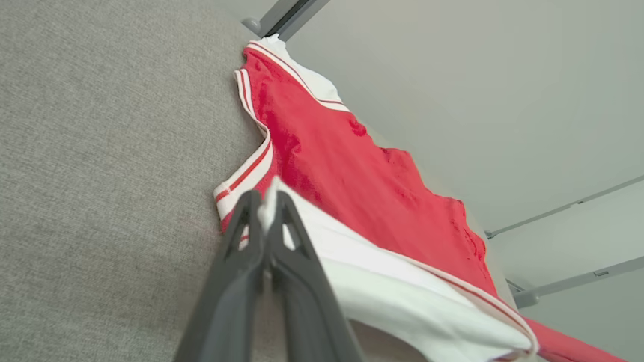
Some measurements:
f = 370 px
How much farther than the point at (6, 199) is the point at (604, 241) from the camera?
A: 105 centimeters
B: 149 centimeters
A: 105 centimeters
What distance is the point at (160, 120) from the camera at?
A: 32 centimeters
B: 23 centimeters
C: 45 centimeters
B: 23 centimeters
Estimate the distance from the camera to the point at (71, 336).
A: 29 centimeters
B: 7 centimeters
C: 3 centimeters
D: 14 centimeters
D: 14 centimeters
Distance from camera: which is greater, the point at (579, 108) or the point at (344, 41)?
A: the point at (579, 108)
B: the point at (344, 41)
A: the point at (579, 108)
